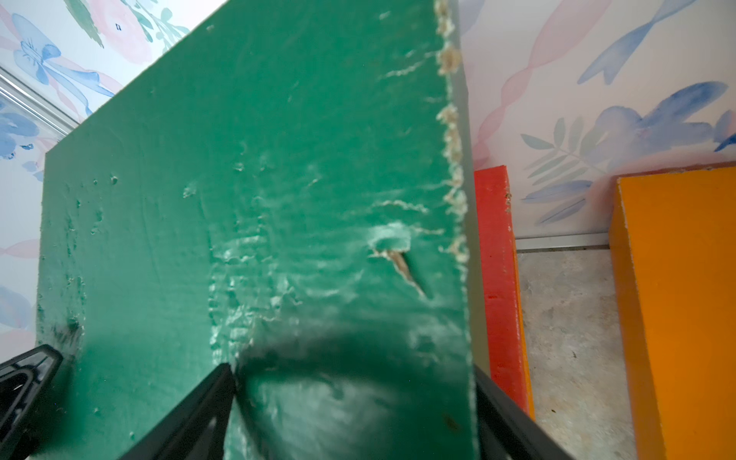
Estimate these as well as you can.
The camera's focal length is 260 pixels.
| depth at the scuffed lid at (258, 199) (m) | 0.083 |
| point (48, 186) depth (m) | 0.205 |
| point (352, 115) ↔ point (61, 416) distance (m) | 0.272 |
| farther item, point (151, 399) vs point (61, 416) | point (61, 416) |
| point (275, 61) depth (m) | 0.078 |
| depth at point (352, 115) (m) | 0.077 |
| depth reading for point (276, 123) (m) | 0.078 |
